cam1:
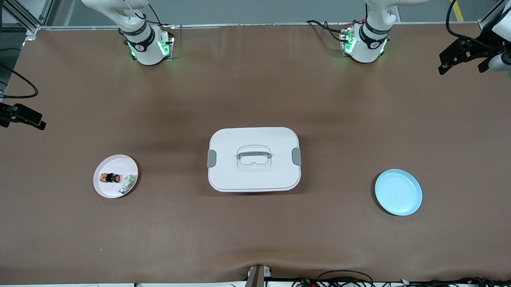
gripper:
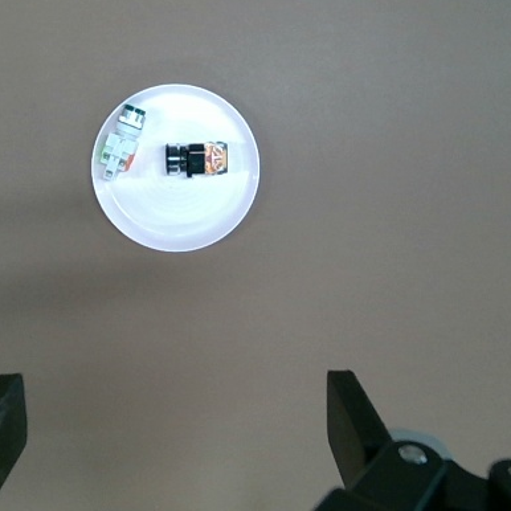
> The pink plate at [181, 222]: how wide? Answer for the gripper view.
18.5 cm
